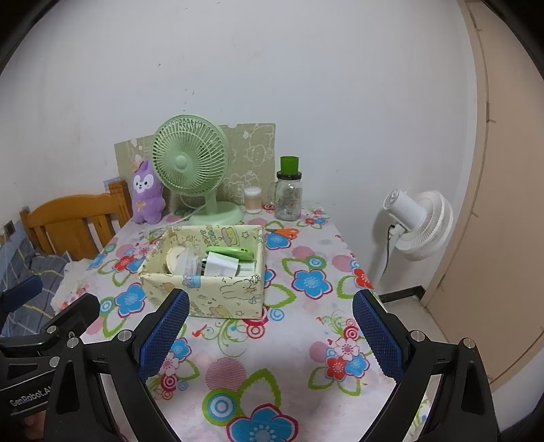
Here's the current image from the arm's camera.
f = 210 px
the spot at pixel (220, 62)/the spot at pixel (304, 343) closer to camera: The spot at pixel (304, 343)
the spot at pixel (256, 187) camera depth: 68.0 centimeters
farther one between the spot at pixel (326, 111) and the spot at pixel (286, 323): The spot at pixel (326, 111)
